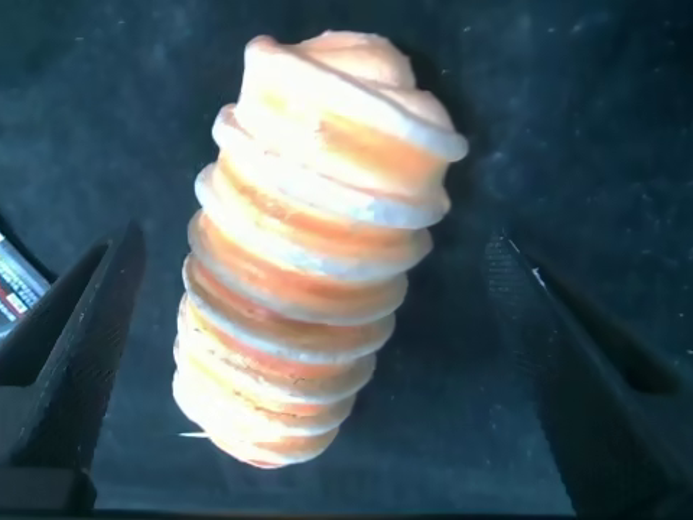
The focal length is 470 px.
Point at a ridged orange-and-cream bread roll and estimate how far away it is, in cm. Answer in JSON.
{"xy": [321, 192], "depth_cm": 10.1}
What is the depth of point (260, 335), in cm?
12.1
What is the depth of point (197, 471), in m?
0.248
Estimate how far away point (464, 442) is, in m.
0.193
